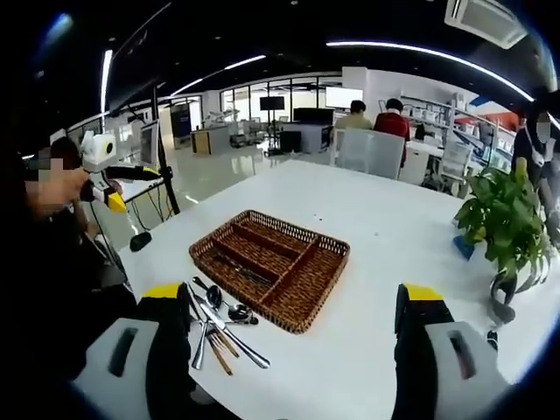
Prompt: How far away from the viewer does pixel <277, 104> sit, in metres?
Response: 3.921 metres

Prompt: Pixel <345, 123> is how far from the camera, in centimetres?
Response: 217.0 centimetres

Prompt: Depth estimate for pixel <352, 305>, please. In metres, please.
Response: 0.339 metres

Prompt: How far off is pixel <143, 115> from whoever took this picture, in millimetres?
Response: 4143 millimetres

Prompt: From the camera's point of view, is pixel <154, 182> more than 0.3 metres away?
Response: Yes

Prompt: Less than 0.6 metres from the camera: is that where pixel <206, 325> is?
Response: Yes

